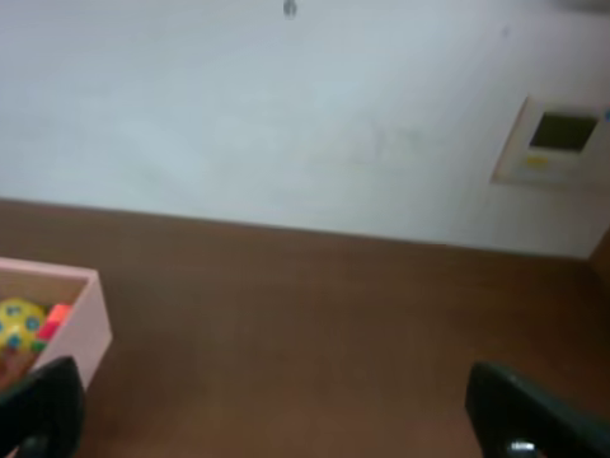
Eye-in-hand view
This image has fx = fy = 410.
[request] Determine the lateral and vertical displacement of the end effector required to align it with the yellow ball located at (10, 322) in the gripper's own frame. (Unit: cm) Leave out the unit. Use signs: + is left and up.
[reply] 26.6, -18.1
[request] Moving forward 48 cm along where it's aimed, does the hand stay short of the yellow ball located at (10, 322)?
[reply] no
